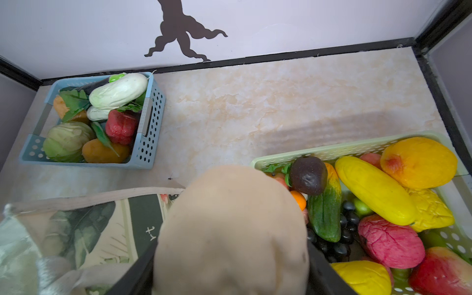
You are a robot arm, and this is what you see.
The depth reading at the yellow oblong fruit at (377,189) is 239mm.
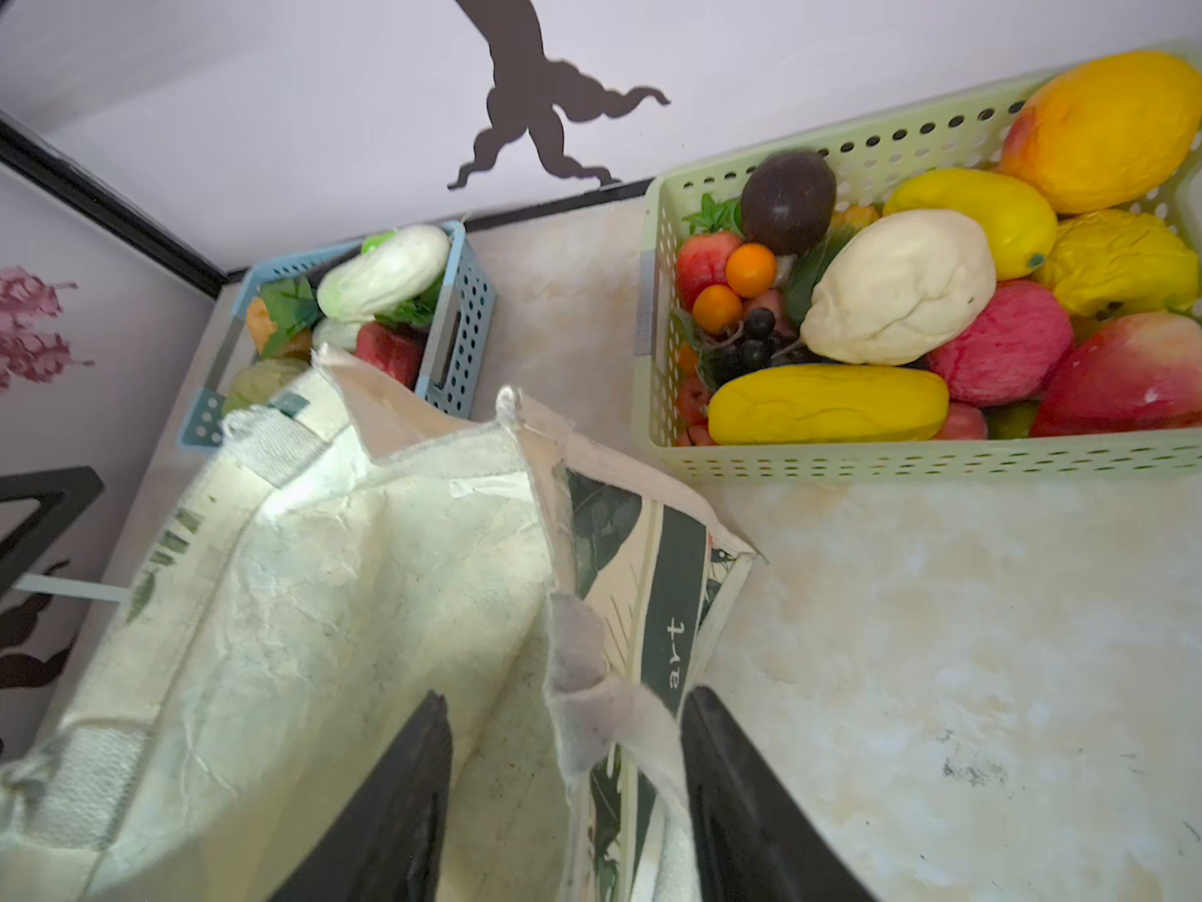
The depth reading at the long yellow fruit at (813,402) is 268mm.
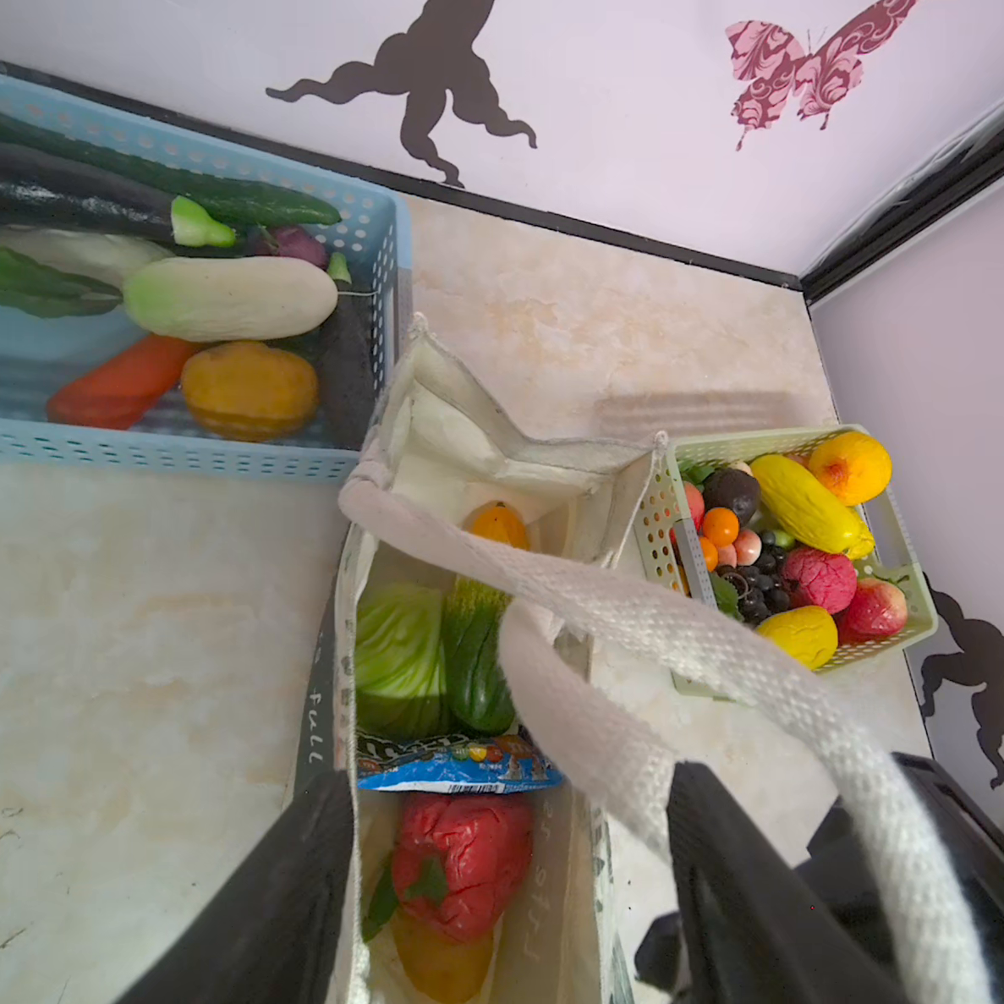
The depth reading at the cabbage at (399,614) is 352mm.
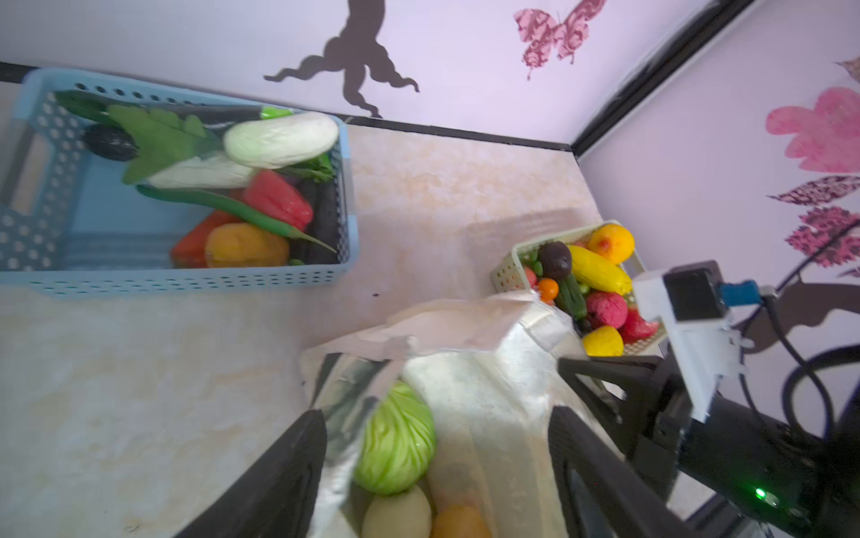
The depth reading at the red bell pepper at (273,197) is 339mm.
